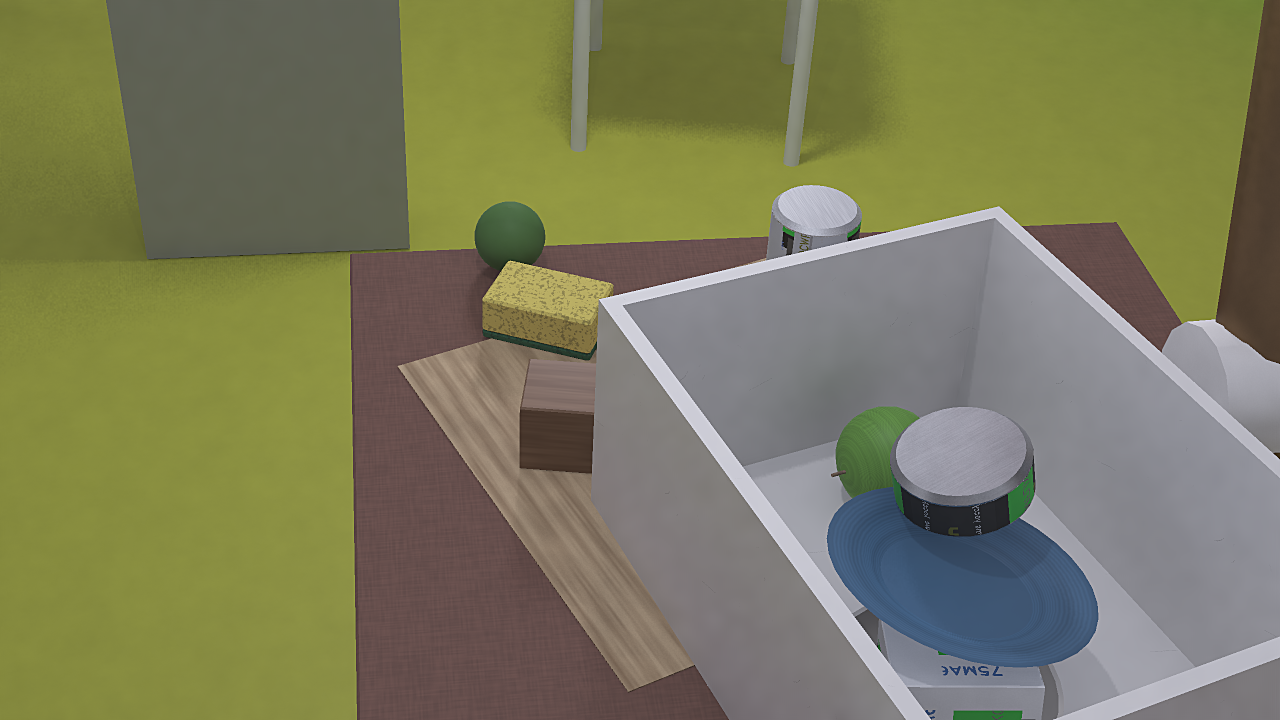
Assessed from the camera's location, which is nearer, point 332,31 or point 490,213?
point 490,213

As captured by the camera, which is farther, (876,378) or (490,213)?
(490,213)

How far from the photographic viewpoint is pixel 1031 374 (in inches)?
45.56

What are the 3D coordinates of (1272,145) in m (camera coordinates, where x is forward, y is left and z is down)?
(1.021, -0.380, -0.129)

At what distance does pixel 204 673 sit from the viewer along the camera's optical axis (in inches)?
80.32

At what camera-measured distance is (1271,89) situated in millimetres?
1014

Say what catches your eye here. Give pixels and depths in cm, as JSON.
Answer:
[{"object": "ball", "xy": [509, 235], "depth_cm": 133.4}, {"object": "block", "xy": [558, 416], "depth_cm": 115.4}]

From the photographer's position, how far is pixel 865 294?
1.144m

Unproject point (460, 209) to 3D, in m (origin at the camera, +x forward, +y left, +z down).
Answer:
(2.860, 0.302, -0.253)

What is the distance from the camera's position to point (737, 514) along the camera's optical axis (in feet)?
3.068

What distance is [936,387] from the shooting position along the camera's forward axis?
123.5 centimetres

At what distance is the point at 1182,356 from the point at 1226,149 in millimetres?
2187

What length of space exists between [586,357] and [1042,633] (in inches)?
17.48

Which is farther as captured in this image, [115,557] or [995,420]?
[115,557]

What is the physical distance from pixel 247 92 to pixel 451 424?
1468 millimetres

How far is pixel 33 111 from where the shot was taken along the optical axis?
3045mm

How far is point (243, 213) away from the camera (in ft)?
8.766

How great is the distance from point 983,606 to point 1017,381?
0.775 feet
